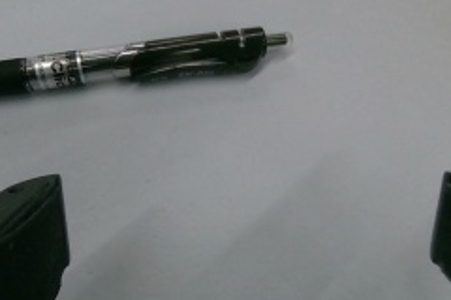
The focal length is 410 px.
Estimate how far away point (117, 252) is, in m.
0.123
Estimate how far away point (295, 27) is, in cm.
16.6
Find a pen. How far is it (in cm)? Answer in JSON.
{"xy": [222, 51], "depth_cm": 14.7}
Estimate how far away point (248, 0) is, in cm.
17.2
